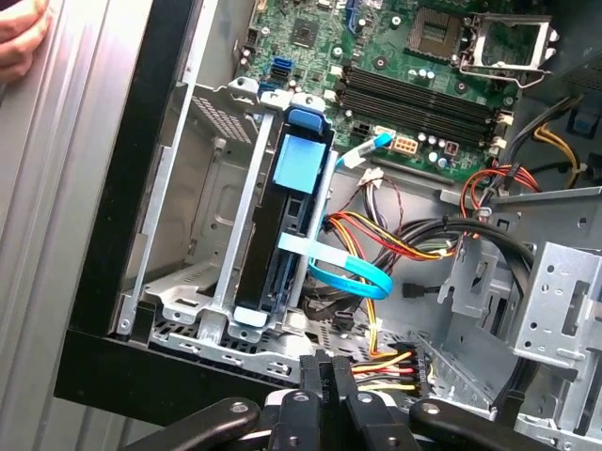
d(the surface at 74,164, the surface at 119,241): 0.227 metres
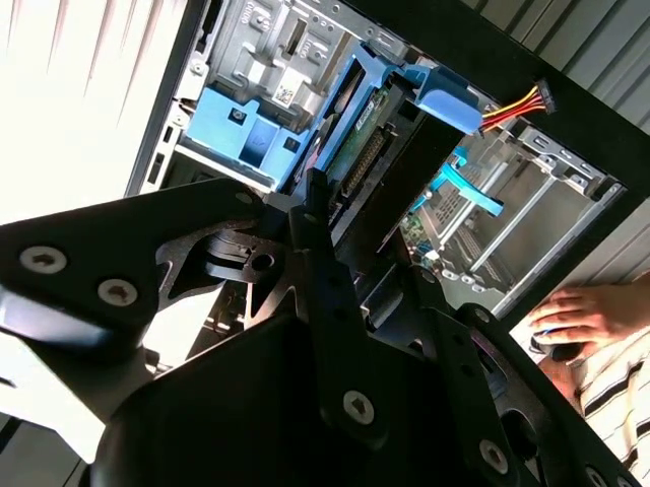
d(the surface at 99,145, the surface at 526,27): 0.481 metres
